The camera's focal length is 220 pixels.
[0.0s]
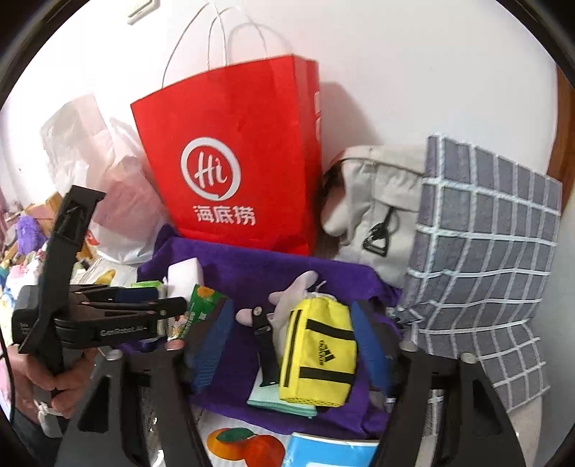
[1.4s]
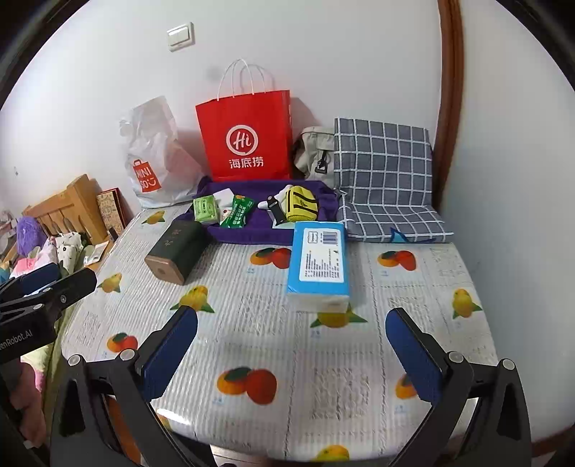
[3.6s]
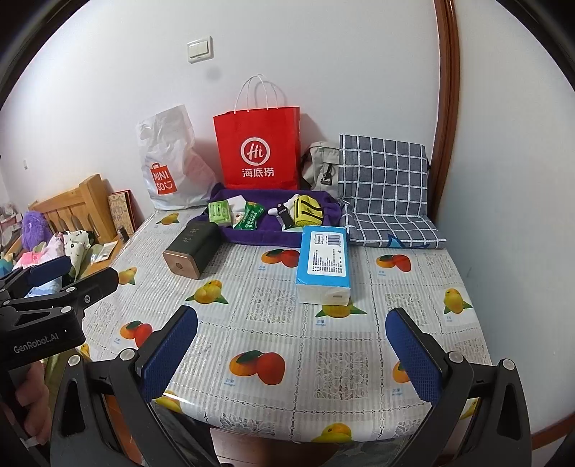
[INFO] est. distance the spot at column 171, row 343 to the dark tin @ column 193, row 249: 36.3cm.
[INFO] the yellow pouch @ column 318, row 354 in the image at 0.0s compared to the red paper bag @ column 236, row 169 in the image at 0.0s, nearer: The yellow pouch.
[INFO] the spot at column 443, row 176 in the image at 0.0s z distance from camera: 15.0cm.
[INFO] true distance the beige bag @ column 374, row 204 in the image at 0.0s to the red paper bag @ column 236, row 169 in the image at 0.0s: 16.3cm.
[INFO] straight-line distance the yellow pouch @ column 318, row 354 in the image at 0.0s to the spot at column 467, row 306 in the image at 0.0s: 18.5cm.
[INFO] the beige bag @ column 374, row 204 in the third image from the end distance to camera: 24.5cm.
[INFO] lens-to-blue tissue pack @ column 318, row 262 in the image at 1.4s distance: 33.6cm.
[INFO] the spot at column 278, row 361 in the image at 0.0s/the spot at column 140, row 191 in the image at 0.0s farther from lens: The spot at column 140, row 191 in the image at 0.0s.
